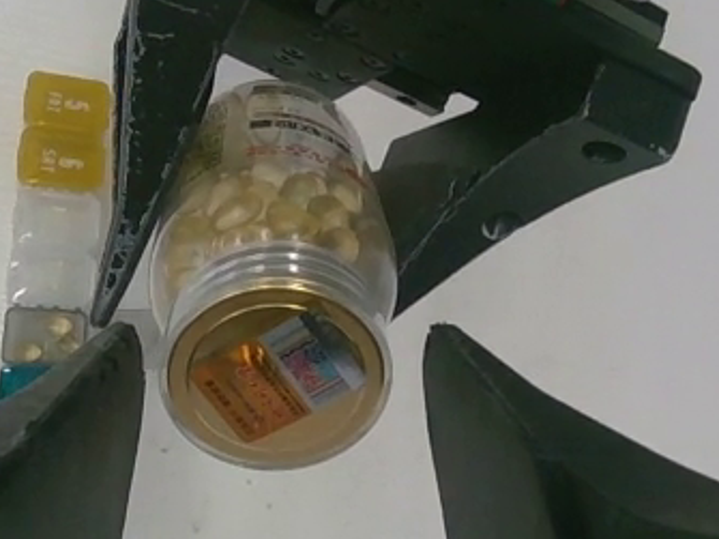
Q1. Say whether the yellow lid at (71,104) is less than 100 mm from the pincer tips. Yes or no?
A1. No.

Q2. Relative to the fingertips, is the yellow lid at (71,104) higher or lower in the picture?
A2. Higher.

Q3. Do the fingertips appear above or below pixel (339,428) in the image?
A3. Above.

